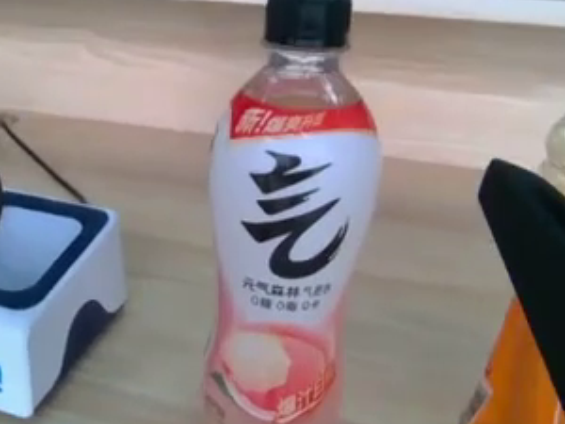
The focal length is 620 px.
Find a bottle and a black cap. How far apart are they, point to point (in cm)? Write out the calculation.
Bottle: at (292, 181), depth ≈ 20.9 cm
Black cap: at (306, 10), depth ≈ 20.3 cm
Gap in the image plane ≈ 5.7 cm
Depth gap = 20.9 − 20.3 = 0.6 cm
Straight-line distance = √(gap in the image plane² + depth gap²) = √(5.7² + 0.6²) = 5.7 cm
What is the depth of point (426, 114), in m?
0.51
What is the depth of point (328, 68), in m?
0.21
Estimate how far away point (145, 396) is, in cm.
30.6
